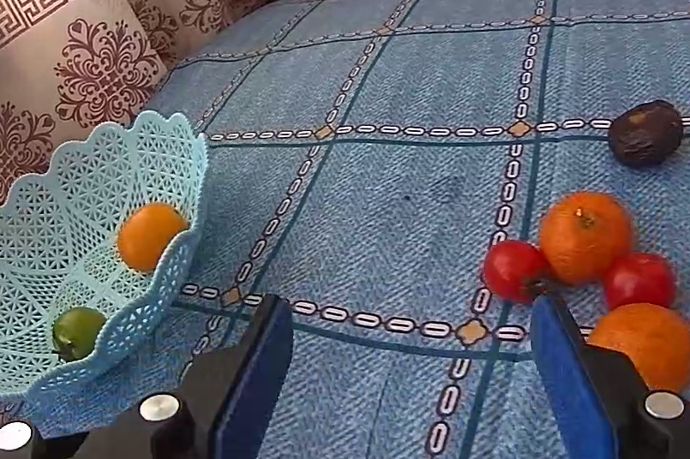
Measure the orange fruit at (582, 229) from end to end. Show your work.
True size: about 3.3 cm
Edge pixels: (563, 197), (606, 269)
Apparent size = sqrt((606 - 563)^2 + (269 - 197)^2) = 84 px
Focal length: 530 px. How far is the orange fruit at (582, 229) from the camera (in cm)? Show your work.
Distance = focal length * true size / apparent size = 530 * 3.3 / 84 = 20.8 cm
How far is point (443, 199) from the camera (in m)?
0.270
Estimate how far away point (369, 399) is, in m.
0.196
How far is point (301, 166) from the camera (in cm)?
32.1
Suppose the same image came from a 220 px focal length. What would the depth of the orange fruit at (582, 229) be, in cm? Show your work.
Distance = focal length * true size / apparent size = 220 * 3.3 / 84 = 8.6 cm
